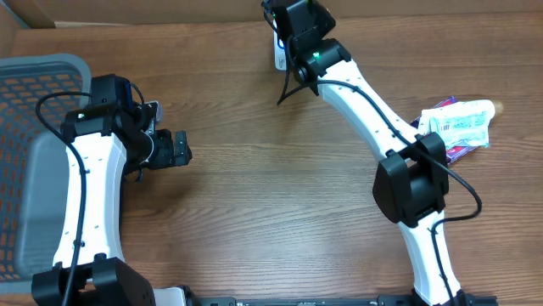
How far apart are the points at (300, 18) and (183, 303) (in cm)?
52.5
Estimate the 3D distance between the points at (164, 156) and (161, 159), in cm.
0.6
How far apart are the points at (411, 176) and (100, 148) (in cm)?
43.0
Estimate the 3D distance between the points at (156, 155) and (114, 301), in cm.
32.3
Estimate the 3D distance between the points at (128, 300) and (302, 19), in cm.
48.0
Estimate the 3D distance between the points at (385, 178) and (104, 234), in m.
0.357
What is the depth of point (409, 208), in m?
0.553
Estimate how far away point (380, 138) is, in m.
0.538
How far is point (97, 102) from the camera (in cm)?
59.4
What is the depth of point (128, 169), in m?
0.700
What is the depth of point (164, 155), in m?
0.694
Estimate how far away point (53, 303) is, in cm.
40.5
